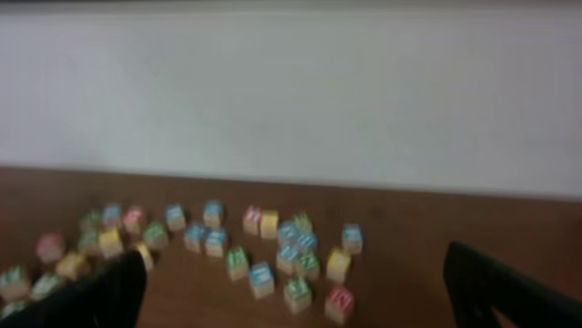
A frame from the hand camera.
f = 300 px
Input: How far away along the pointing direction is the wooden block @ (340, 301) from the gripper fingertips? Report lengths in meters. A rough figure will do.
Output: 0.22 meters ahead.
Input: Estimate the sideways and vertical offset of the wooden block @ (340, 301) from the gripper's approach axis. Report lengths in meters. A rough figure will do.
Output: To line the gripper up with the wooden block @ (340, 301) in its own frame, it should move 0.07 meters to the right and 0.27 meters down.
